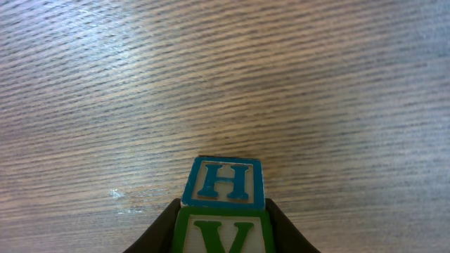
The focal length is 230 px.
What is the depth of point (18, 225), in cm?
14.2
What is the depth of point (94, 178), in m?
0.118
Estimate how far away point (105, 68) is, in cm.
9.1
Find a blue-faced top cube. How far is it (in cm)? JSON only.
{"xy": [226, 183], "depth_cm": 8.6}
